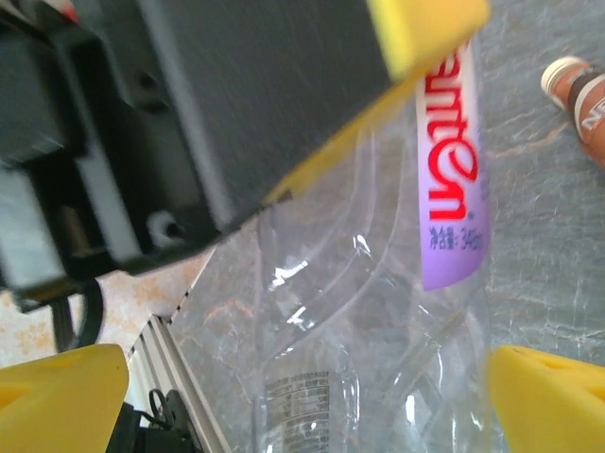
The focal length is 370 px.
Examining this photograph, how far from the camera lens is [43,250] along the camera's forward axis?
0.062 metres

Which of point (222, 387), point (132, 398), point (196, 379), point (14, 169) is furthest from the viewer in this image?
point (132, 398)

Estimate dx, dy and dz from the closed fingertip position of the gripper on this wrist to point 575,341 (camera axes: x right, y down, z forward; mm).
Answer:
(174, 41, 144)

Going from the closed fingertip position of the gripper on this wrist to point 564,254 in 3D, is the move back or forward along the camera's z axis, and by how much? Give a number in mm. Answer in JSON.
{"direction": "forward", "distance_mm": 171}

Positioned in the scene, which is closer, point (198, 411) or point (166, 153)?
point (166, 153)

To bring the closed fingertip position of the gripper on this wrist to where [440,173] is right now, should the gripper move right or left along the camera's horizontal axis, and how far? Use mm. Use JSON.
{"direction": "right", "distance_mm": 27}

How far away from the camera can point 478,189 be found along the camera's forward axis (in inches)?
2.99

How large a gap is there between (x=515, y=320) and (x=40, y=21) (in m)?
0.304

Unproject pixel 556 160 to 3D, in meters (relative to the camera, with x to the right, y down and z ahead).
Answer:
(0.205, -0.051, 0.300)

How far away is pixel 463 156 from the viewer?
76 mm

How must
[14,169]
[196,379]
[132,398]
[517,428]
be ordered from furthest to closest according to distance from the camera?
[132,398], [196,379], [517,428], [14,169]

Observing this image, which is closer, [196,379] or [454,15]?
[454,15]

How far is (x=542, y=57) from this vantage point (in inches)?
14.00

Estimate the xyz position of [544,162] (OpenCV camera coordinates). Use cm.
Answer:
(19.9, -5.1, 30.5)

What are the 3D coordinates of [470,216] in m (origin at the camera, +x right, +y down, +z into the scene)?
(0.034, -0.001, 0.076)

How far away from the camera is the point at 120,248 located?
0.063 m

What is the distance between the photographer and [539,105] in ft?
1.095

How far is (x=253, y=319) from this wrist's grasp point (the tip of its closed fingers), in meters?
0.406

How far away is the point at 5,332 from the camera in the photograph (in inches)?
22.59

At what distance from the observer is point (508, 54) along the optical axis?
0.387m

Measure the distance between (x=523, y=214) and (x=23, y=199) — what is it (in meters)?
0.326

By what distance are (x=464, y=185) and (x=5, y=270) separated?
0.086 metres

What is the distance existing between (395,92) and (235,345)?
0.475 metres

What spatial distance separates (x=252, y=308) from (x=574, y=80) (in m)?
0.417

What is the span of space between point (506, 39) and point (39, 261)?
0.474 metres

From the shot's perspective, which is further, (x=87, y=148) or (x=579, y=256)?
(x=579, y=256)

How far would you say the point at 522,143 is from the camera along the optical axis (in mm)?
328
